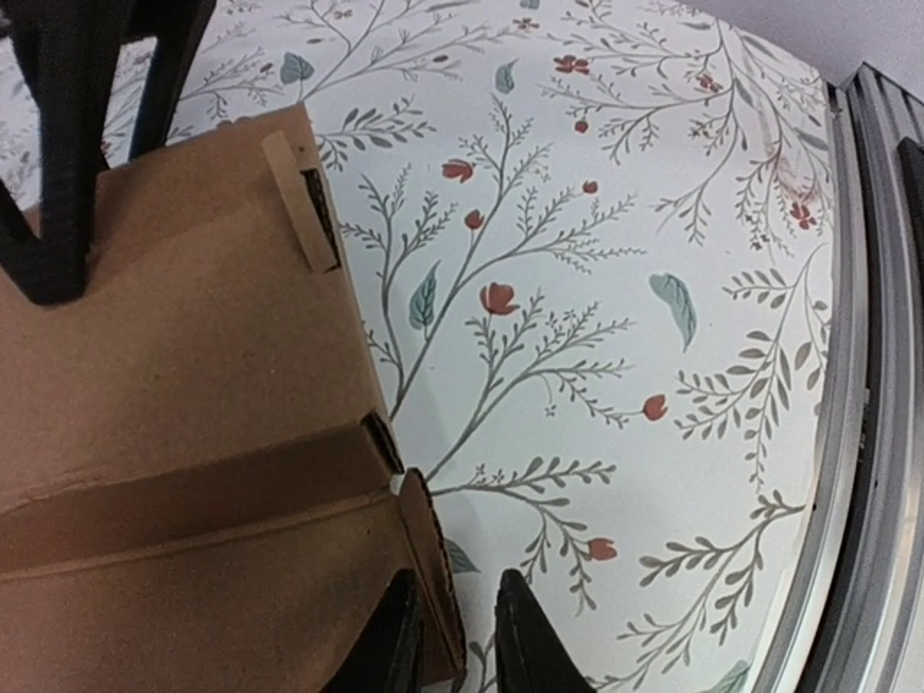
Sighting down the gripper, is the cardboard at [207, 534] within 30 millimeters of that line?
no
